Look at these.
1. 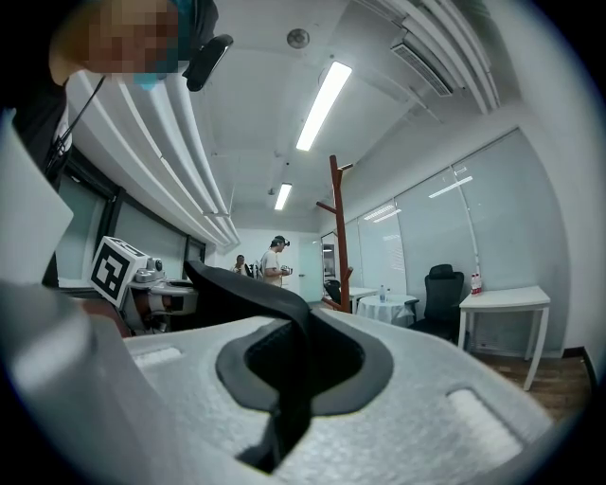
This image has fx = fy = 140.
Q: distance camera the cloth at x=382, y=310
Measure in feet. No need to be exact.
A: 5ft.
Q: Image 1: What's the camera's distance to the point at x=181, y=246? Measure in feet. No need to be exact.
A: 7ft.
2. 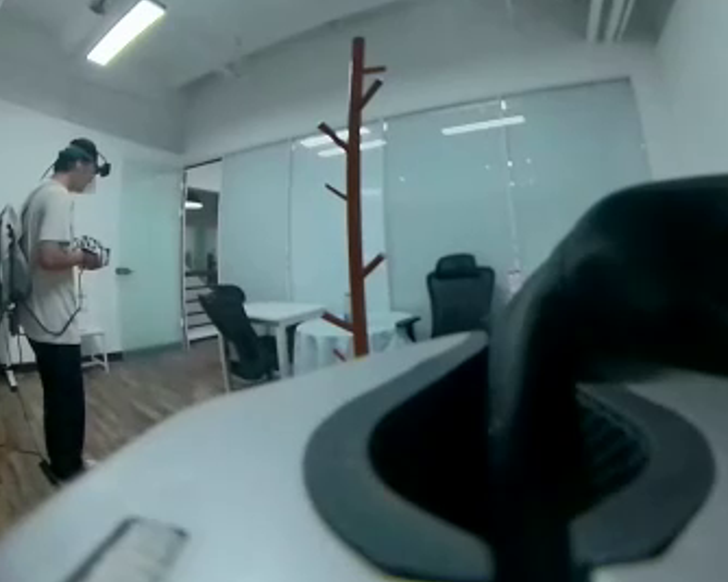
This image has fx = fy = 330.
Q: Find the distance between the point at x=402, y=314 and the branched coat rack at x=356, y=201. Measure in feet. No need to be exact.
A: 7ft.
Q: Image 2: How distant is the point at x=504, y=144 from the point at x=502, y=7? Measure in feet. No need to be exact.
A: 5ft.
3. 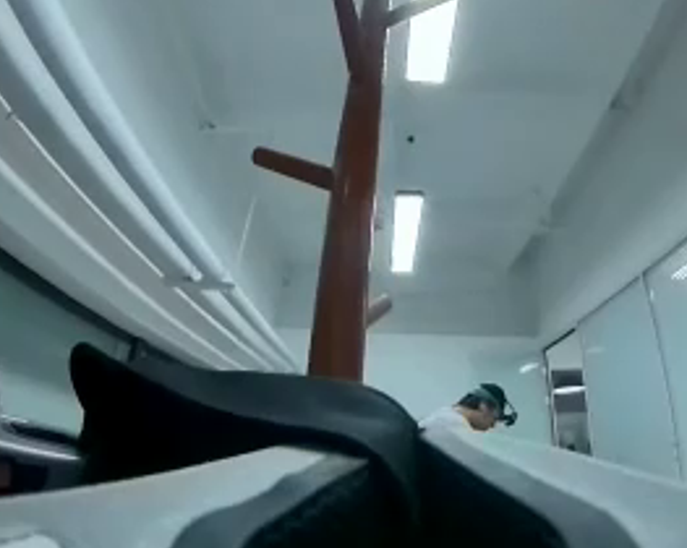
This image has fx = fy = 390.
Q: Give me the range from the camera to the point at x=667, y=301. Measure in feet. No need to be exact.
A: 7ft.
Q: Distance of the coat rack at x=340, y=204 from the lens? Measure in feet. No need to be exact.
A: 1ft.
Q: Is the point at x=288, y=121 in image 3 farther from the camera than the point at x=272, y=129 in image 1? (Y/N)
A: Y.
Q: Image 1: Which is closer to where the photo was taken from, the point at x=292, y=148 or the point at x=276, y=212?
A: The point at x=292, y=148.
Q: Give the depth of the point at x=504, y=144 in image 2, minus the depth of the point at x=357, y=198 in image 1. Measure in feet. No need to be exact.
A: -4ft.
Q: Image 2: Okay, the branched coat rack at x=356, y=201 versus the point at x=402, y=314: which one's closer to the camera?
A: The branched coat rack at x=356, y=201.
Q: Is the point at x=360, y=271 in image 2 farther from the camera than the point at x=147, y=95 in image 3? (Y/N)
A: N.
